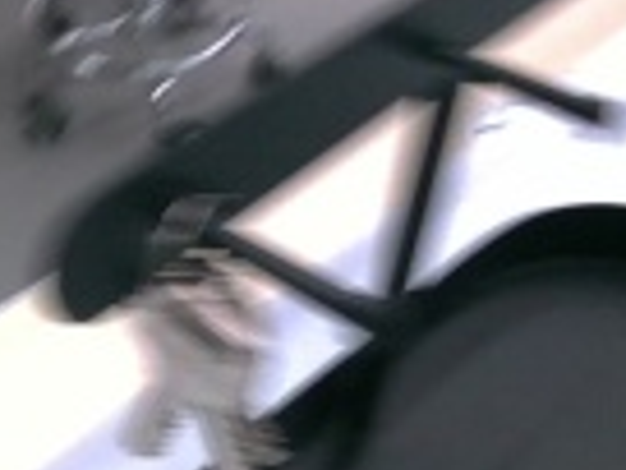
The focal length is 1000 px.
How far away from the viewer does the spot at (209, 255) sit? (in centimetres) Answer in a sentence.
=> The camera sees the spot at (209, 255) at a depth of 16.4 cm.
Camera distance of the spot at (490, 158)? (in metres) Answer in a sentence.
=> The spot at (490, 158) appears at a camera distance of 0.454 m.
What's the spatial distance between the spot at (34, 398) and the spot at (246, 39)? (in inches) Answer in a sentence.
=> The estimated distance from the spot at (246, 39) to the spot at (34, 398) is 53.1 in.
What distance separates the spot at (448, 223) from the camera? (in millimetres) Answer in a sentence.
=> The spot at (448, 223) is at a depth of 424 mm.
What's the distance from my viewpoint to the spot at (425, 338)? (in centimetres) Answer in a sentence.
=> The spot at (425, 338) lies at roughly 37.5 cm from the camera.
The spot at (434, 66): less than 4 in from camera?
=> No
